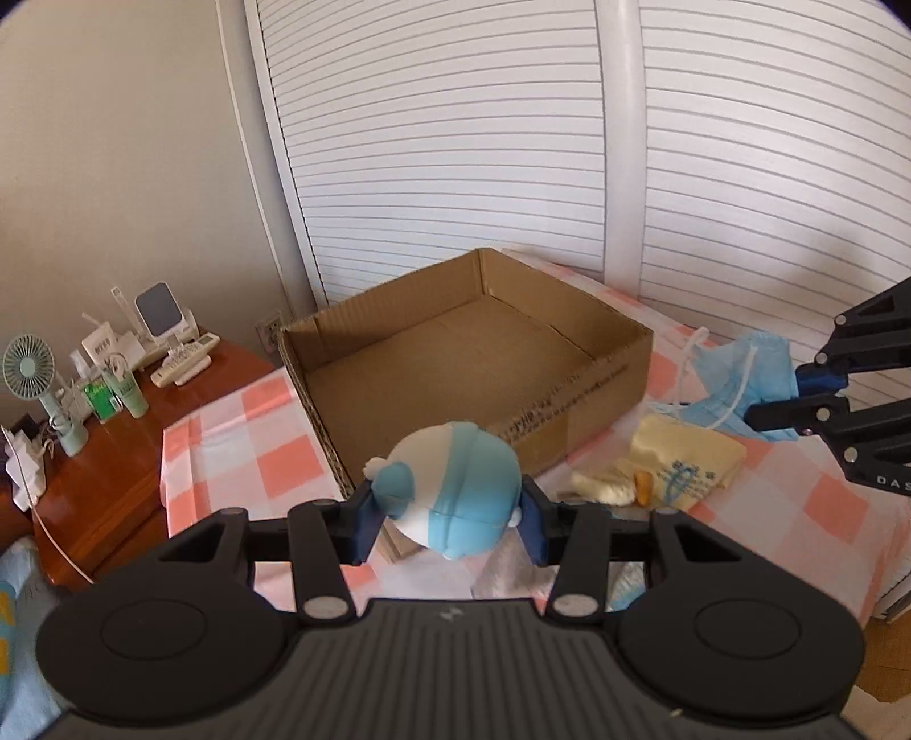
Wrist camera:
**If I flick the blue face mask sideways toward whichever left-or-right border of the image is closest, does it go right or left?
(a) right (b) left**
(a) right

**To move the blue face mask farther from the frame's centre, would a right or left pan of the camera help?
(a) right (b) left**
(b) left

